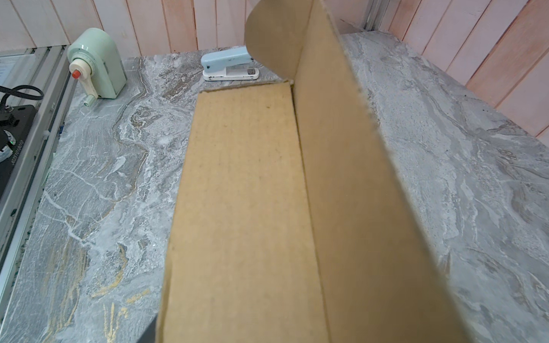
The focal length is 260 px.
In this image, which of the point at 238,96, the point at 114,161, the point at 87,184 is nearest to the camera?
the point at 238,96

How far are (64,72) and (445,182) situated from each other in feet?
2.184

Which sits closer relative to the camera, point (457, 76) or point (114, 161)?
point (114, 161)

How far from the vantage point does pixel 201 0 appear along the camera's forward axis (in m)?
0.540

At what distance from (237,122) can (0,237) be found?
0.328 m

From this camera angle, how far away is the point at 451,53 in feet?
1.876

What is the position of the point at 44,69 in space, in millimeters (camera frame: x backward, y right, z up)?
(-446, -449, 186)

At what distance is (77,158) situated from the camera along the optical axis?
327 mm

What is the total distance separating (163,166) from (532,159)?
20.50 inches

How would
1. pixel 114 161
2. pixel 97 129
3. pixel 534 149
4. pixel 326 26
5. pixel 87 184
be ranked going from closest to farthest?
pixel 326 26 < pixel 87 184 < pixel 114 161 < pixel 97 129 < pixel 534 149

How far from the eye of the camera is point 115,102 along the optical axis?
16.08 inches

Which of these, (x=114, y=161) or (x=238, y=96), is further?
(x=114, y=161)

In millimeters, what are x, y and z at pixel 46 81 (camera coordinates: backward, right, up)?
(-424, -422, 155)

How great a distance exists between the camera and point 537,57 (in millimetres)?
460

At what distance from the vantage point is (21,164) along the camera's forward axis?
0.299m

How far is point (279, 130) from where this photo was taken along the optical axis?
4.55 inches

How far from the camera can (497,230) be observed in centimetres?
32.6

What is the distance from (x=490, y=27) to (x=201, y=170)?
630 millimetres

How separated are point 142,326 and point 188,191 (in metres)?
0.195

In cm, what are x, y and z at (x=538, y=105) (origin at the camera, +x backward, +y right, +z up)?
(-46.5, 41.7, 9.8)

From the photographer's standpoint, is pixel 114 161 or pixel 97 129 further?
pixel 97 129

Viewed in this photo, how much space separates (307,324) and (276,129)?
7.4 cm

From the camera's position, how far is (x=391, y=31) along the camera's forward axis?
0.689 meters
